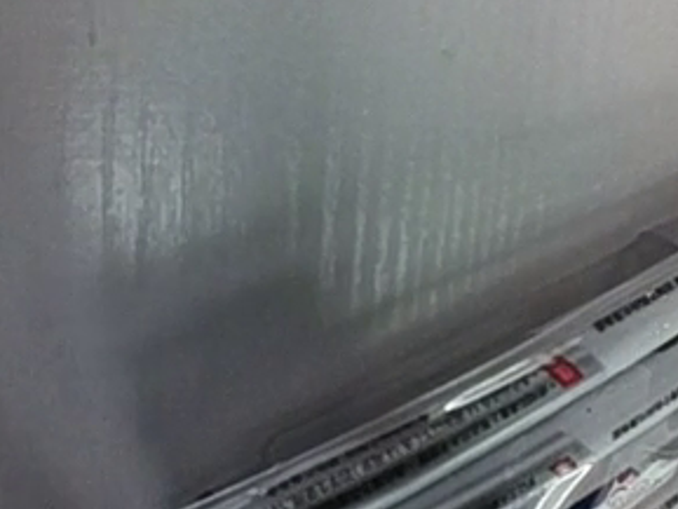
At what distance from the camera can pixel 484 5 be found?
0.305 ft

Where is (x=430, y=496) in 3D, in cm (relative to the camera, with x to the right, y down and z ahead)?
(1.1, 2.9, 9.3)

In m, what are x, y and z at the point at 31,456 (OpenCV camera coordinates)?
(-0.035, 0.023, 0.084)

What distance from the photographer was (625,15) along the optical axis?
103 millimetres

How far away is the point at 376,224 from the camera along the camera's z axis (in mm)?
95

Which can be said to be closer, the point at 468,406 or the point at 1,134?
the point at 1,134

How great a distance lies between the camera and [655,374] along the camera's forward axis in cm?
10.5

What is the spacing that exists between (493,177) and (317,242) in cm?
2.5

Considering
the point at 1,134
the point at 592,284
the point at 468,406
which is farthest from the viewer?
the point at 592,284

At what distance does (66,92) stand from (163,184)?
0.046 ft

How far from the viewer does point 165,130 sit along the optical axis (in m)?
0.081

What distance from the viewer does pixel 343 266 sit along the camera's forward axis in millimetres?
95

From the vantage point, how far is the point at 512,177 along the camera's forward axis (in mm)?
102

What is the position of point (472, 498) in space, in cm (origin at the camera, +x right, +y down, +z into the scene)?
(1.7, 3.1, 9.6)

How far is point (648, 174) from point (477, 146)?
33 millimetres

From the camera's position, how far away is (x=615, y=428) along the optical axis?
0.343ft

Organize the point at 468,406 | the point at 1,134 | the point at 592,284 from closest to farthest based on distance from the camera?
the point at 1,134
the point at 468,406
the point at 592,284

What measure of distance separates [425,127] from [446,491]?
0.044m

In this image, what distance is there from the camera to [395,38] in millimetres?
89

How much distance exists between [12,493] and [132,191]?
0.038 metres

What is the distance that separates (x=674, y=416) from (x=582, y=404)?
2.1cm

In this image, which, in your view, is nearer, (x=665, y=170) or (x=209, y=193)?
(x=209, y=193)

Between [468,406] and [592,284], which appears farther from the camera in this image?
[592,284]
